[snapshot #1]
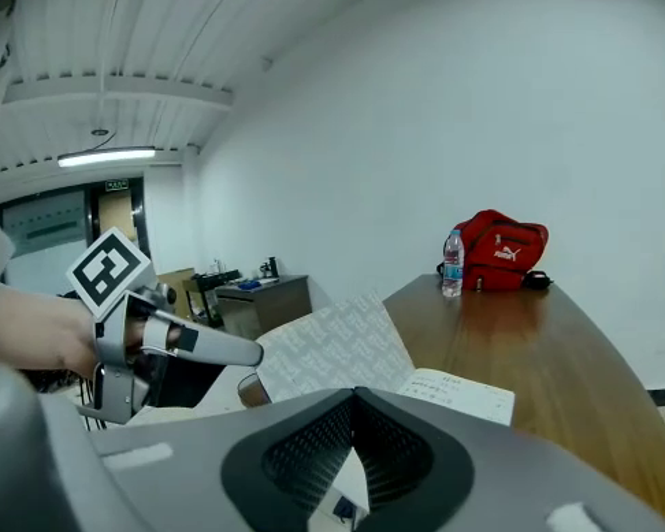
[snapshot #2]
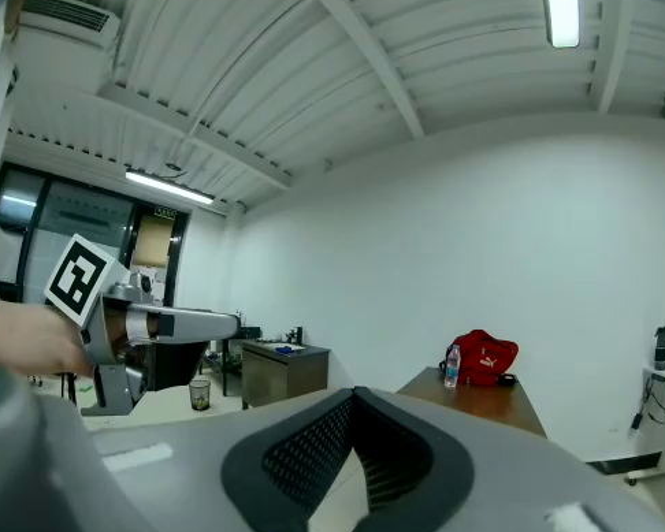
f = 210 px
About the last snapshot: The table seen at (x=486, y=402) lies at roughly 0.6 metres from the camera.
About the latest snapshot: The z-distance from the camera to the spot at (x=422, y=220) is 1.5 metres.
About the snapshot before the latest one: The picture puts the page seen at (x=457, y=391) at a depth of 0.2 metres.
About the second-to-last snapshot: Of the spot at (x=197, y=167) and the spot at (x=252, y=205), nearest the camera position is the spot at (x=252, y=205).
